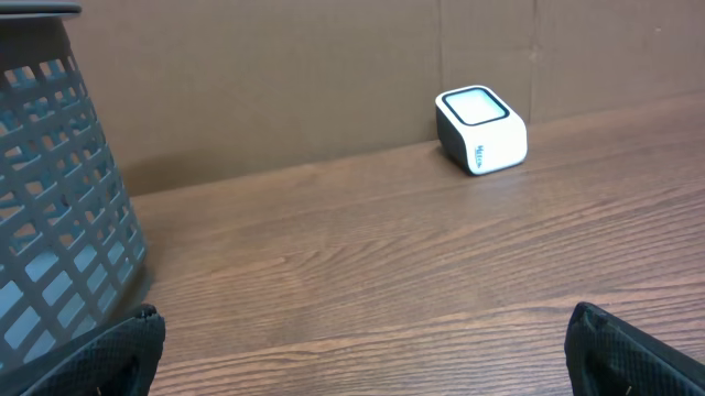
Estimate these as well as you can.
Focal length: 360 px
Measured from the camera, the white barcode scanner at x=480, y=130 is 0.465 m away.
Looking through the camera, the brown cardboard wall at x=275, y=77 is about 0.568 m away.
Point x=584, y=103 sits 0.598 m from the camera.
